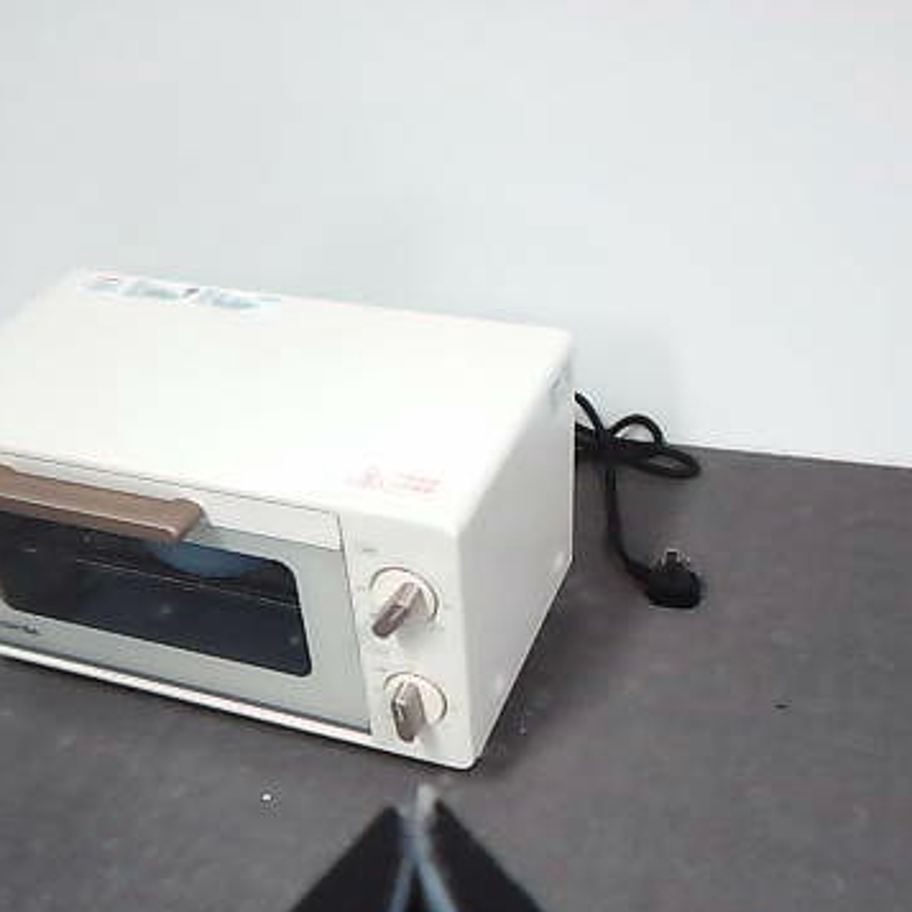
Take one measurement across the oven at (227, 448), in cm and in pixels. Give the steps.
True size ≈ 26.2 cm
Edges: (196, 700), (247, 292)
Size in the image = √((247 − 196)² + (700 − 292)²) = 411 px
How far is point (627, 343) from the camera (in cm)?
90.8
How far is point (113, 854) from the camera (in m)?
0.665
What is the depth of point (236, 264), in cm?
96.3
